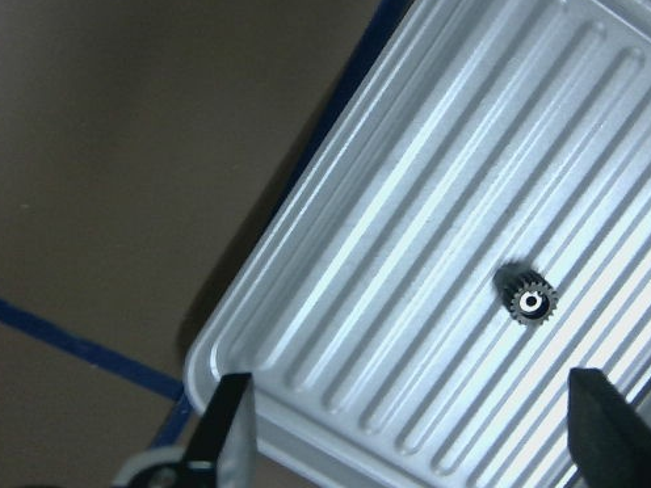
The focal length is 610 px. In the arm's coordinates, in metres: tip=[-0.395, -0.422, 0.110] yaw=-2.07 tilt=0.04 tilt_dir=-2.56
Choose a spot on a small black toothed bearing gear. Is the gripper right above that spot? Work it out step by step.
Small black toothed bearing gear: pixel (528, 297)
Where the gripper would land: (383, 273)
Error right in the image ≈ 0.062 m
Error up in the image ≈ -0.011 m
Image right, in the arm's axes = (cos(yaw), sin(yaw)) = (cos(-2.07), sin(-2.07)) = (-0.479, -0.878)
Image up, in the arm's axes = (-sin(yaw), cos(yaw)) = (0.878, -0.479)
Move = error right × image right + error up × image up = 0.062 × (-0.479, -0.878) + (-0.011) × (0.878, -0.479) = (-0.039, -0.049) m
Target = tip + move = (-0.395, -0.422) + (-0.039, -0.049) = (-0.434, -0.471) m
Distance to move = √((-0.039)² + (-0.049)²) = 0.063 m
Lined up (within 0.02 m)? 0.063 ≥ 0.02, so no
